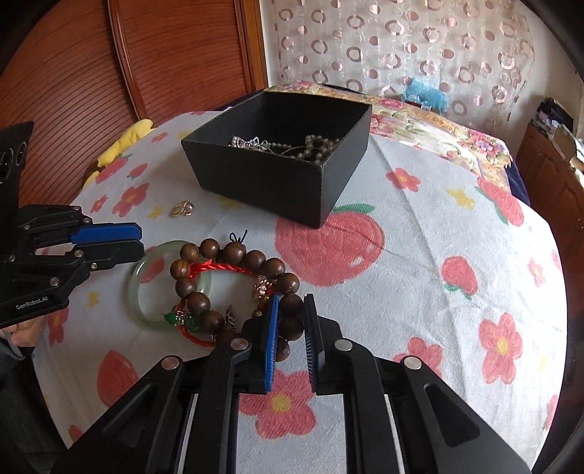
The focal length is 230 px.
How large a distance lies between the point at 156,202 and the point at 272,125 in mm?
156

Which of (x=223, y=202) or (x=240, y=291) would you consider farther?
(x=223, y=202)

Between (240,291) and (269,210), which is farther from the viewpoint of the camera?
(269,210)

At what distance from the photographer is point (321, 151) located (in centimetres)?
20.2

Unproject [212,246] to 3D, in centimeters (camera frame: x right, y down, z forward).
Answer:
(-5.1, 0.0, 14.1)

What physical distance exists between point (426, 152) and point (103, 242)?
1.074 ft

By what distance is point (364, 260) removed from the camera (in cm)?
14.5

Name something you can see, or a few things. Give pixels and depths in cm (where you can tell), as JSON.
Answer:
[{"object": "black box", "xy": [277, 171], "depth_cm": 13.5}, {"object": "yellow soft toy", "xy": [124, 140], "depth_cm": 46.0}, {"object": "brown wooden bead bracelet", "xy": [234, 284]}, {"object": "gold ring", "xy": [183, 209]}, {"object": "pale green jade bangle", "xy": [146, 292]}]

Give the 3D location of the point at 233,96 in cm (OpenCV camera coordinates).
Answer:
(-32.4, -84.1, 102.8)

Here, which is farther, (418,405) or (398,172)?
(398,172)

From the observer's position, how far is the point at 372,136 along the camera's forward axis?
0.788 ft

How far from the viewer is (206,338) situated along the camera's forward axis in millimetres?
121

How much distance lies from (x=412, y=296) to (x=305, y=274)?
72mm

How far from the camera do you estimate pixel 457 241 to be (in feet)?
0.48

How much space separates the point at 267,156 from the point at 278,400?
14.0 cm

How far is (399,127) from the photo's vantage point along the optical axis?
833 mm

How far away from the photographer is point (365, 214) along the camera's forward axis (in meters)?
0.17

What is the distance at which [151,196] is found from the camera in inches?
8.24
